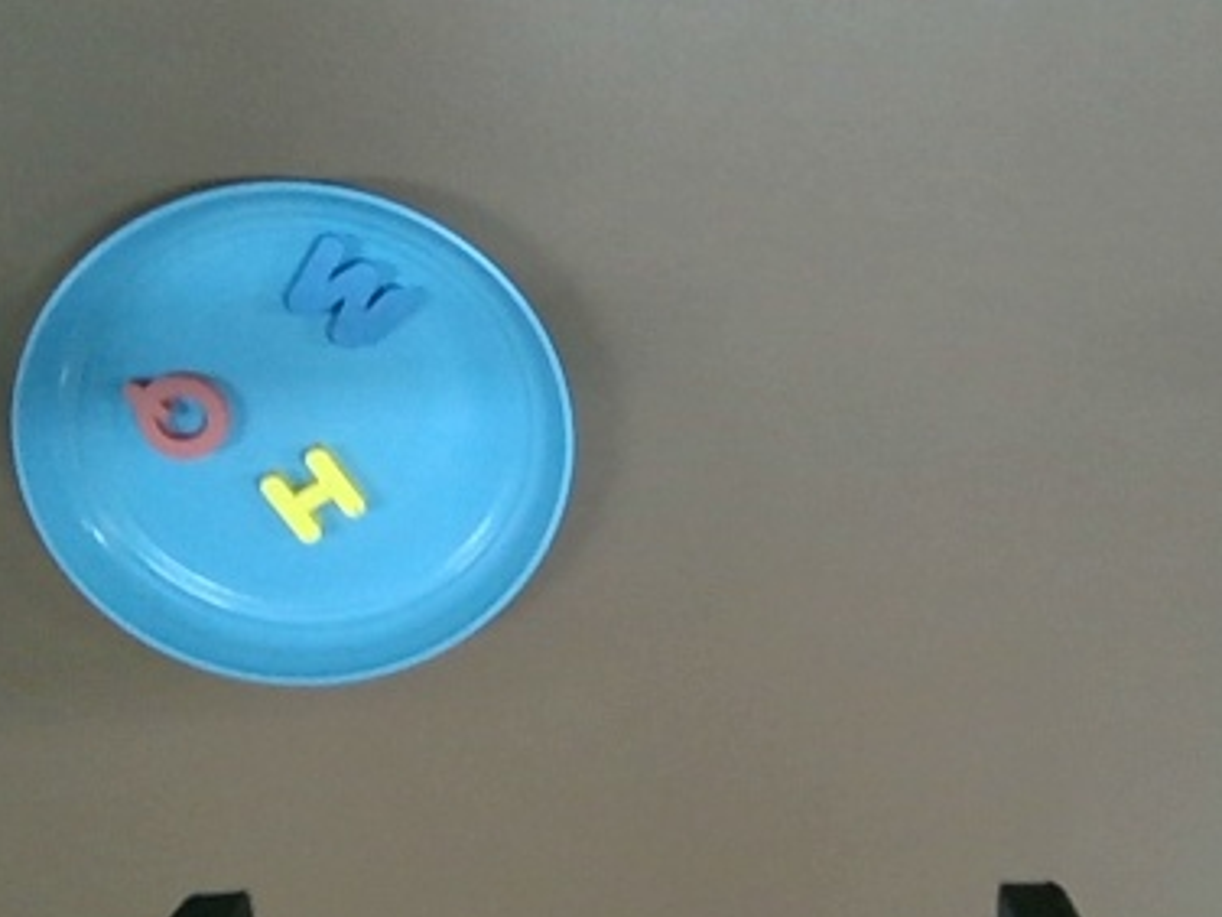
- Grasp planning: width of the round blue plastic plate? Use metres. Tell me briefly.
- My estimate is 0.196 m.
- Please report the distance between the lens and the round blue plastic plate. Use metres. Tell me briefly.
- 0.470 m or so.
